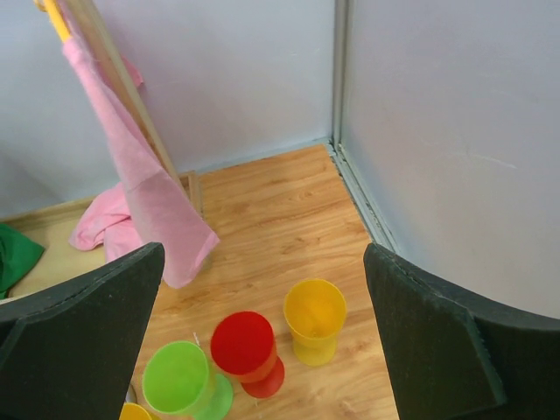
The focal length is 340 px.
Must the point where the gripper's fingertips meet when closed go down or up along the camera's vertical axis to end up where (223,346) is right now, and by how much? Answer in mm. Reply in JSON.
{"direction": "down", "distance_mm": 164}

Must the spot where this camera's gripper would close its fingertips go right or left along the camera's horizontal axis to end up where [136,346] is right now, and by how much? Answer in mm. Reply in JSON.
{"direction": "left", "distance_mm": 45}

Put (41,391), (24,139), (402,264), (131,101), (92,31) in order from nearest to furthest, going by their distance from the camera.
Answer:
(41,391), (402,264), (92,31), (131,101), (24,139)

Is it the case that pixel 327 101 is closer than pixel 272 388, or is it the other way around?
pixel 272 388

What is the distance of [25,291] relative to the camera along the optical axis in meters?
0.699

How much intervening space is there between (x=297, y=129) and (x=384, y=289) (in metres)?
0.784

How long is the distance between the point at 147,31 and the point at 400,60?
450mm

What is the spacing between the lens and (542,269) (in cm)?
35.8

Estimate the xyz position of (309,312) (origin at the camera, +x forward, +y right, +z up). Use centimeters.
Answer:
(52.7, 4.9, -16.3)

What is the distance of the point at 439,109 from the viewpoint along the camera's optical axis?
0.463 m

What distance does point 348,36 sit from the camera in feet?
2.260

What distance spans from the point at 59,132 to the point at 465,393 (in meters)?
0.850

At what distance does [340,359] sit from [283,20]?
2.076ft

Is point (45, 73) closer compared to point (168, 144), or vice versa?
point (45, 73)

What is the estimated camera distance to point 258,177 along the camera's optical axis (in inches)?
32.90

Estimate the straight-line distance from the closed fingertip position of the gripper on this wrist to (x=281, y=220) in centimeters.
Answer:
60.1

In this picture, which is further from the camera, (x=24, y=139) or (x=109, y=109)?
(x=24, y=139)

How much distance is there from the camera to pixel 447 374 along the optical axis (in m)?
0.080

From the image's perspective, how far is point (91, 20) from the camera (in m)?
0.397

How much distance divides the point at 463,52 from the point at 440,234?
0.277 m

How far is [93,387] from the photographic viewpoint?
9.5 centimetres

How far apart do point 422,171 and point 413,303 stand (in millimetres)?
501

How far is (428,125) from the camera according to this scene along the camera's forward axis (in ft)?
1.643

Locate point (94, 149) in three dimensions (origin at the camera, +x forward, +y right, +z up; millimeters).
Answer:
(775, -420, 134)

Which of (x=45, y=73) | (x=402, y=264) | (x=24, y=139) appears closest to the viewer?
(x=402, y=264)

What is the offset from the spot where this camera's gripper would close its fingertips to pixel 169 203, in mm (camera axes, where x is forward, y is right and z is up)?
(259, -123, 25)

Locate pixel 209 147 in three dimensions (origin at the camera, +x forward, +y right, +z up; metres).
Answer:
(0.850, -0.169, 0.150)
